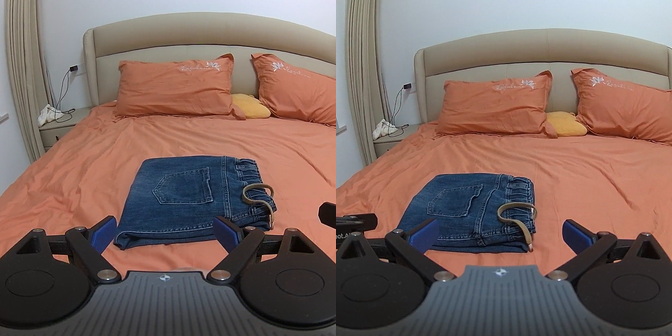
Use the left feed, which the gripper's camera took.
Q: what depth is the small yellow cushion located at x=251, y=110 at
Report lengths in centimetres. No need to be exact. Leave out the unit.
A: 90
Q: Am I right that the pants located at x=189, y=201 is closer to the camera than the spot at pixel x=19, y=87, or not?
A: yes
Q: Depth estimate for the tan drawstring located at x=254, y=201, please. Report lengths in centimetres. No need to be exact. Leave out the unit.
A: 36
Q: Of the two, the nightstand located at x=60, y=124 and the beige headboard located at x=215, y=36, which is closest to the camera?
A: beige headboard
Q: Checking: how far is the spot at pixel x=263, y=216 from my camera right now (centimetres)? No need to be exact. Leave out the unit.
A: 36
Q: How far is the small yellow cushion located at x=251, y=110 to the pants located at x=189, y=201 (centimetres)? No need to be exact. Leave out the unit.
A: 73
